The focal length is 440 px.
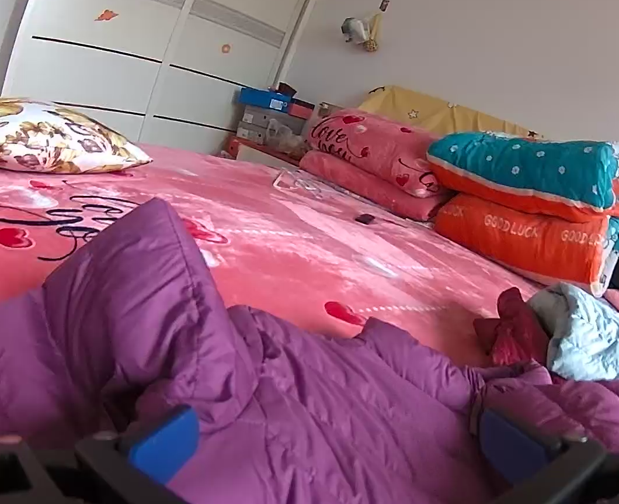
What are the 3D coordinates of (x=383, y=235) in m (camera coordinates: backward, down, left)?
(-1.033, -0.039, -0.175)

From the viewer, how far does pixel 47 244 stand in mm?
390

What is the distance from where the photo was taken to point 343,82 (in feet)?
7.467

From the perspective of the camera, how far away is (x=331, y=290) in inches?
21.46

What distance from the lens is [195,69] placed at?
7.074 feet

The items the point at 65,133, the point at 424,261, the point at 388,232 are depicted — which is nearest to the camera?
the point at 65,133

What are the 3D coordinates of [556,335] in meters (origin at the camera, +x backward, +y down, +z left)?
(-0.439, 0.089, -0.281)

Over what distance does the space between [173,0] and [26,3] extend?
750 millimetres

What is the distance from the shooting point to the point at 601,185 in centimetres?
96.9

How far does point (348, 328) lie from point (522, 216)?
37.87 inches

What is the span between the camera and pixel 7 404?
0.512ft

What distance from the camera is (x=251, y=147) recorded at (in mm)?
2176

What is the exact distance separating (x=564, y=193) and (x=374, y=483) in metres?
1.114

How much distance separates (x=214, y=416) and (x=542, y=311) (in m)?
0.495

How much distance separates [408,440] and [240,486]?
0.138 m

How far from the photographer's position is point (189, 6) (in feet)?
6.423

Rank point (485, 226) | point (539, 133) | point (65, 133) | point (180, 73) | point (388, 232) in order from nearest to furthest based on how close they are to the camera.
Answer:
point (65, 133), point (388, 232), point (485, 226), point (539, 133), point (180, 73)

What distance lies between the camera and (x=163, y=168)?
0.919 meters

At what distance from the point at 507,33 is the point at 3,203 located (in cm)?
204.8

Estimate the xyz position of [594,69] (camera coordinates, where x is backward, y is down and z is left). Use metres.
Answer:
(-1.482, -0.837, -1.189)

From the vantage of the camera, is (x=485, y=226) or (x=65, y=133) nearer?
(x=65, y=133)

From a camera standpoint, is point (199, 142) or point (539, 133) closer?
point (539, 133)

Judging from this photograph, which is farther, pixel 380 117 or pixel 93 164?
pixel 380 117
